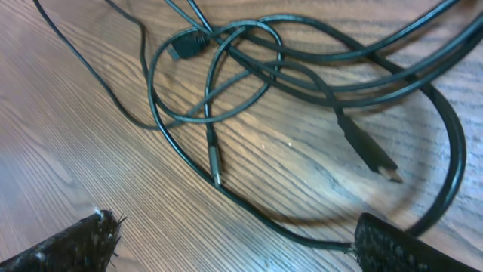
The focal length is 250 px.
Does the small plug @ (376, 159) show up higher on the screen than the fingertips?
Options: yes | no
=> yes
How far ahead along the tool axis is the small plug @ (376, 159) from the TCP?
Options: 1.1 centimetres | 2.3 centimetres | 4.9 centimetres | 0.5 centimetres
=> 4.9 centimetres
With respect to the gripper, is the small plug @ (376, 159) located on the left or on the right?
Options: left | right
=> right
